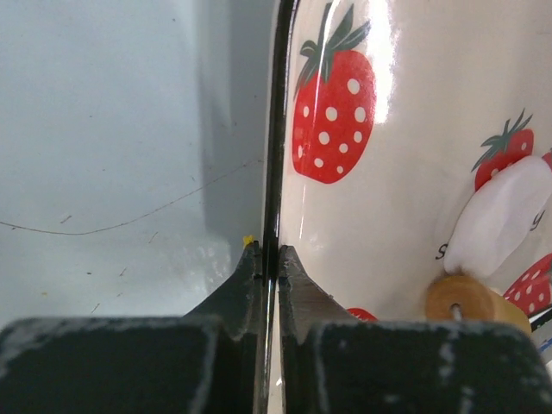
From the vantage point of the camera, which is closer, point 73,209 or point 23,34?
point 23,34

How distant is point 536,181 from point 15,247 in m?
0.260

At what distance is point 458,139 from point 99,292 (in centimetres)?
17.1

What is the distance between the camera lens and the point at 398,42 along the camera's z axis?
0.137 m

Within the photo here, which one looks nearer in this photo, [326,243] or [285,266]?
[285,266]

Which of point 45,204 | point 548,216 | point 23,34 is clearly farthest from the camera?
point 548,216

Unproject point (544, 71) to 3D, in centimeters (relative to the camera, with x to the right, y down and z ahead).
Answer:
(13.3, -6.7, 18.2)

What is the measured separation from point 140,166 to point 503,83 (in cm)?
16.6

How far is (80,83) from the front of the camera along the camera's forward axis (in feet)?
0.330

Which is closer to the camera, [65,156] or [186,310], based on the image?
[65,156]

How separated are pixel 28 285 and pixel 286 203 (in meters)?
0.095

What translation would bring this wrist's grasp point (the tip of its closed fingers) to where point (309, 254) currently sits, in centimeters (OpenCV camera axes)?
(1.6, 0.3, 2.3)

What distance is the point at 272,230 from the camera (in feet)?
0.486

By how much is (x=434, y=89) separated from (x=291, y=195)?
0.249 ft

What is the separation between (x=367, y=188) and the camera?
16.8cm

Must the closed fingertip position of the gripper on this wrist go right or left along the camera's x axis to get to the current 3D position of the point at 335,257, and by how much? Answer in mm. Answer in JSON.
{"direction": "right", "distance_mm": 30}

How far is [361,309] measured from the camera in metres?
0.214

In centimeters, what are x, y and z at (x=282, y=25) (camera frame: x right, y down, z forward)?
(0.2, -5.8, 11.7)

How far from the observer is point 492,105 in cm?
17.7

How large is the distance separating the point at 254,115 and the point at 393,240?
109 millimetres

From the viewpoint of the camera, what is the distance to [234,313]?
0.081 m

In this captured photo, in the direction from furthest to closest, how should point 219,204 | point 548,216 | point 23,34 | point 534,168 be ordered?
point 548,216 > point 534,168 > point 219,204 > point 23,34

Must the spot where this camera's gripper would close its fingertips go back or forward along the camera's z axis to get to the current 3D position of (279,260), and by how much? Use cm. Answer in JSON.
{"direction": "back", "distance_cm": 2.7}

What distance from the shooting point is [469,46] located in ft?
0.504

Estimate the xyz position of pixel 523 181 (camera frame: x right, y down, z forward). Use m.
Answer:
(0.144, -0.015, 0.213)

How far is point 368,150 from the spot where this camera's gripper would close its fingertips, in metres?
0.060

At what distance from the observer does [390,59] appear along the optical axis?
0.140 meters
